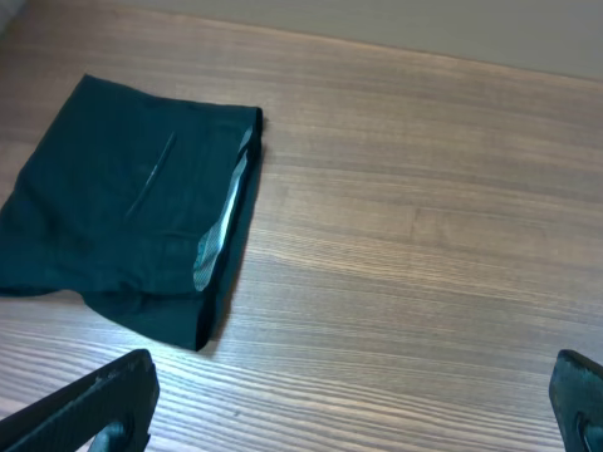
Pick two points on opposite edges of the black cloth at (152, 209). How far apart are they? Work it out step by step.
Actual span ~ 26.5 cm
Opposite edges: (19, 175), (246, 234)
Span in the image = sqrt((246 - 19)**2 + (234 - 175)**2) = 235 px
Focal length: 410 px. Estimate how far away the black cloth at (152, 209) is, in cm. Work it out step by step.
Depth = focal length * actual span / span in the image = 410 * 26.5 / 235 = 46.2 cm
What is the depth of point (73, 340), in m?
0.422
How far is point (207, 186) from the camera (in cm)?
48.3
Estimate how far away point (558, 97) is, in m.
0.622
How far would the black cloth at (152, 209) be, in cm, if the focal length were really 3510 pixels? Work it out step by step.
Depth = focal length * actual span / span in the image = 3510 * 26.5 / 235 = 395.8 cm
